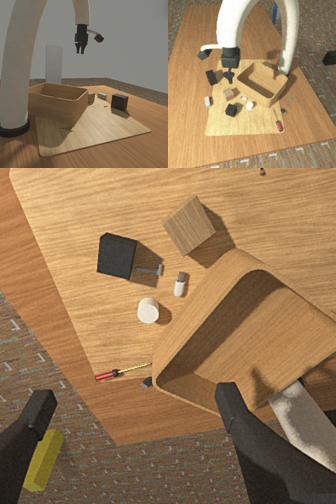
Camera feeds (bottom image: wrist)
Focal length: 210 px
> What is the depth value of the block located at x=116, y=256? Roughly is fine. Spell it out.
Two hundred seventy-three millimetres
> How far is the cylinder located at x=148, y=310 from where the picture was taken? Roughly is fine. Spell it out.
Three hundred thirty-nine millimetres
> Would you say the plug located at x=179, y=284 or the screwdriver located at x=113, y=373 is farther from the camera?
The screwdriver
> For my depth test, please say which of the hex key located at x=149, y=270 and the bin located at x=242, y=335 is the farther object.
The bin
> Range to the surface at x=58, y=389? Roughly is fine. Spell it out.
One thousand five hundred thirteen millimetres
> What's the camera's distance to the surface at x=285, y=273? Roughly is fine. Spell it out.
Three hundred fifty-two millimetres
